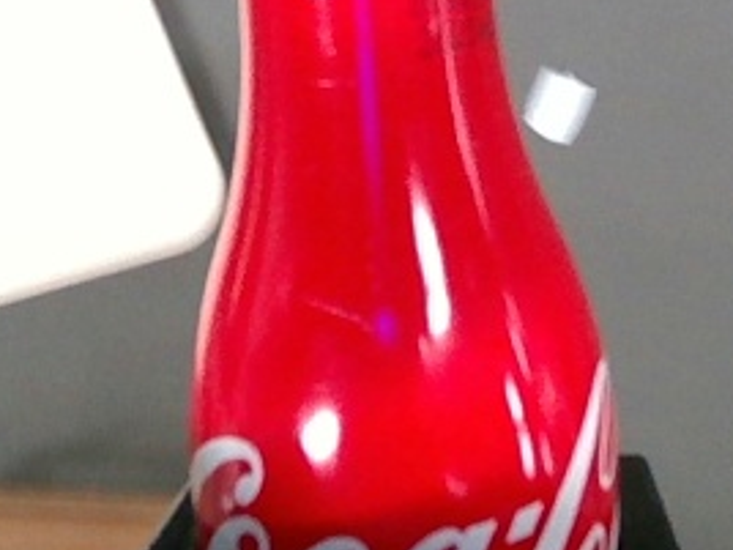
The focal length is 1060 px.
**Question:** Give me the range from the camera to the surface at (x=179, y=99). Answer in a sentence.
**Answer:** The picture puts the surface at (x=179, y=99) at a depth of 476 mm.

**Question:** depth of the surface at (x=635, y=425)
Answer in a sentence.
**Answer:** The surface at (x=635, y=425) appears at a camera distance of 538 mm.

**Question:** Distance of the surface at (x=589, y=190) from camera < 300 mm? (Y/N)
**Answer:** N.

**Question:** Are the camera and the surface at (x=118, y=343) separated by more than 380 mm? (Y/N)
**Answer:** Y.

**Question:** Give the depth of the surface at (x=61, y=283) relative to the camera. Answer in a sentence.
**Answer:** Looking through the camera, the surface at (x=61, y=283) is about 518 mm away.

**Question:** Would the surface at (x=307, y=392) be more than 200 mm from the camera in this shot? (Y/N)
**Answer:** N.

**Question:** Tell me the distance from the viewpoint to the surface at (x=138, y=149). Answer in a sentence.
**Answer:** In camera coordinates, the surface at (x=138, y=149) has a depth of 486 mm.

